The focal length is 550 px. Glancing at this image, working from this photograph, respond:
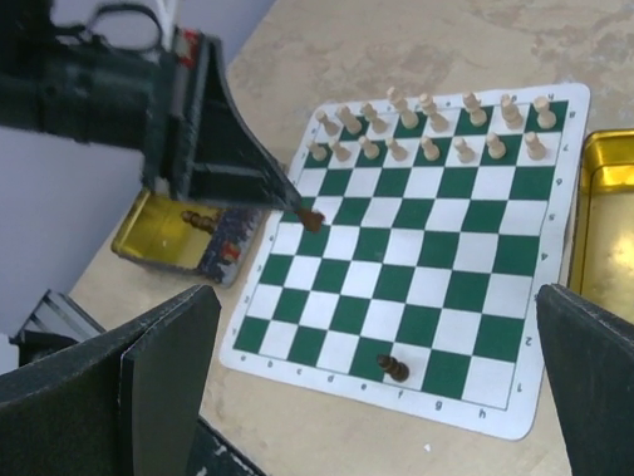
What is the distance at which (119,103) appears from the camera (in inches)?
12.61

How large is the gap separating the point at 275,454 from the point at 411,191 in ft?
0.92

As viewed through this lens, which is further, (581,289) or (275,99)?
(275,99)

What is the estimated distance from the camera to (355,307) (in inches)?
20.62

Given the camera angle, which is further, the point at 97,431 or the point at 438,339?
the point at 438,339

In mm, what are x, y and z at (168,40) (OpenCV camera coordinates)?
(-80, -108, 310)

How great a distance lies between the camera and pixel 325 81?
71.5 centimetres

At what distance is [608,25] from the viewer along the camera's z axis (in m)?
0.51

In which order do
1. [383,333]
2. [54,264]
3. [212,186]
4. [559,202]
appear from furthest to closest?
[54,264], [383,333], [559,202], [212,186]

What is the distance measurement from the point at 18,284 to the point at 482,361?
0.66 metres

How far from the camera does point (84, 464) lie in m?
0.09

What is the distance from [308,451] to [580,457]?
0.40 meters

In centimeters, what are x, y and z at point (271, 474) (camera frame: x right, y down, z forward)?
(-3.9, 21.1, 49.3)

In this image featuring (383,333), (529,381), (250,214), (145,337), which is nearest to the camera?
(145,337)

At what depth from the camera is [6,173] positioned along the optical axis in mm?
745

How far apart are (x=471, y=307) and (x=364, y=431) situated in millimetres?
139

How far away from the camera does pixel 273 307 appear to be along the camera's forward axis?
0.58 metres

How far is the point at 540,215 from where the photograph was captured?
457 mm

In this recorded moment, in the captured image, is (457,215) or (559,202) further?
(457,215)

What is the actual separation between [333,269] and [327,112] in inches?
8.83

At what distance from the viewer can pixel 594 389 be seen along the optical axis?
0.338ft

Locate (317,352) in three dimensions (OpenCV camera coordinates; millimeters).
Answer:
(1, 109, 524)

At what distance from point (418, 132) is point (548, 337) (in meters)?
0.47
